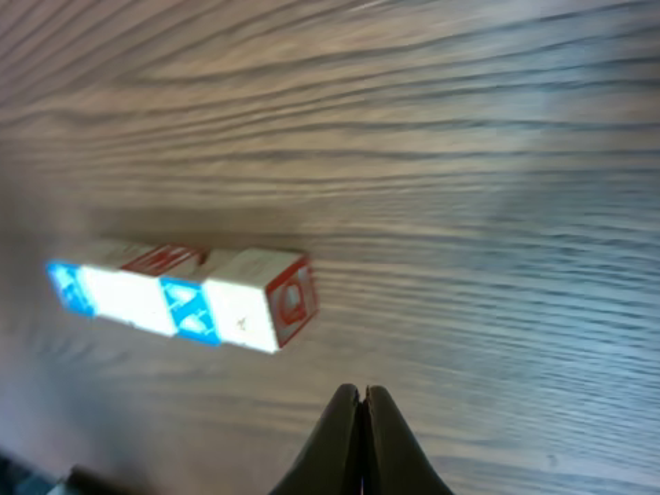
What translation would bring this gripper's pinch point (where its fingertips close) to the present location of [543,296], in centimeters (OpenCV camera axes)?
(6.3, -1.9, 4.4)

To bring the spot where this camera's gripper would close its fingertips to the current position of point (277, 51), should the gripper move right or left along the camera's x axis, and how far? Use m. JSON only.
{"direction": "left", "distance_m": 0.024}

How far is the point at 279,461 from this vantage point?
0.27 meters

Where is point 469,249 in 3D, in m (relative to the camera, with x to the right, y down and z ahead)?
(0.047, 0.001, 0.146)

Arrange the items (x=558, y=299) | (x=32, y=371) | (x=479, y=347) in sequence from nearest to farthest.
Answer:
1. (x=558, y=299)
2. (x=479, y=347)
3. (x=32, y=371)

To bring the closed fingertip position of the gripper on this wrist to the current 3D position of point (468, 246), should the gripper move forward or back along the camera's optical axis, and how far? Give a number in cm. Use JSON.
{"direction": "forward", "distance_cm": 5.1}

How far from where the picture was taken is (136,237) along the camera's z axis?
0.807 feet

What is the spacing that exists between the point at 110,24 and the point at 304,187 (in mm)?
106

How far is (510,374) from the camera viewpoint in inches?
6.27

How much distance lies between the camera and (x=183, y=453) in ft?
1.12

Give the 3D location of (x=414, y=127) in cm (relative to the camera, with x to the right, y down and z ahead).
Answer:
(2.7, -3.8, 13.8)

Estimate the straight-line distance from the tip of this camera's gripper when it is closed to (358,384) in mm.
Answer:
114

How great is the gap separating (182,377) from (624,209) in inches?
10.44

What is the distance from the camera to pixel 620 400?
0.14m

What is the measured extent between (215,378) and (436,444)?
0.14 metres

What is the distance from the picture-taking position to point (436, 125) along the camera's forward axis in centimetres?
13.4

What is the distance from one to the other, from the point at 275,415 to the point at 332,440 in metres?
0.20

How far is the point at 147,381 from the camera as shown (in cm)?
31.9

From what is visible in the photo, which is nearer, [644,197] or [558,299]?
[644,197]

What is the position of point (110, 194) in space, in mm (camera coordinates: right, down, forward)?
(-114, -28, 241)

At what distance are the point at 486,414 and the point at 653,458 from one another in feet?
0.19

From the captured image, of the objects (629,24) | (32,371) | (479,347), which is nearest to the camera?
(629,24)

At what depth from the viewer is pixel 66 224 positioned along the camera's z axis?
28.0 cm

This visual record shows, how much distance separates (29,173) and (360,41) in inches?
9.28

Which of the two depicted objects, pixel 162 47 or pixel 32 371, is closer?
pixel 162 47

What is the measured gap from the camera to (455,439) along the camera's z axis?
18.8 centimetres

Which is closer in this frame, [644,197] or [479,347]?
[644,197]
